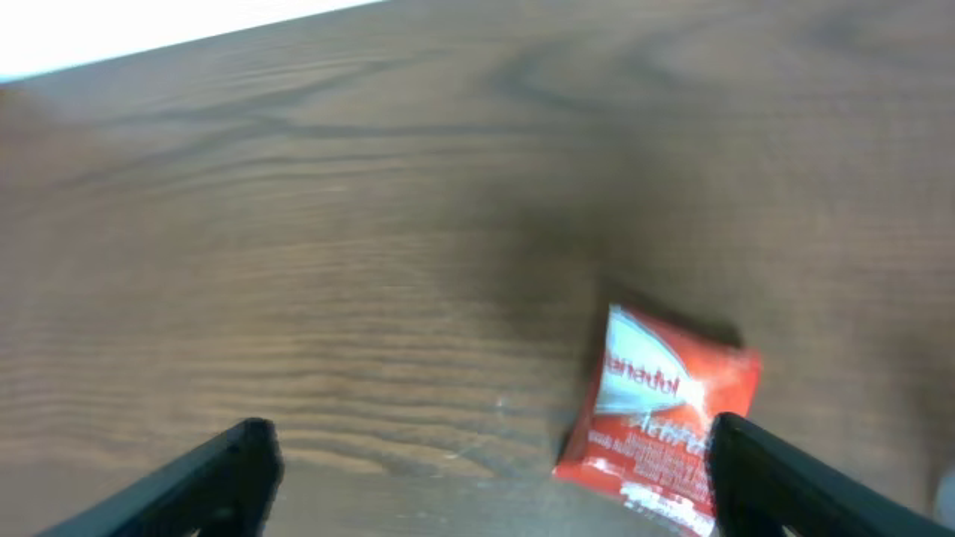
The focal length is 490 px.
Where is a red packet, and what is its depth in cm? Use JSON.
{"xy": [675, 379], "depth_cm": 21.3}
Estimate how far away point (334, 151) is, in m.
0.35
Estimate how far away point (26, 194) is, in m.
0.42
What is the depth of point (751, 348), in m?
0.24
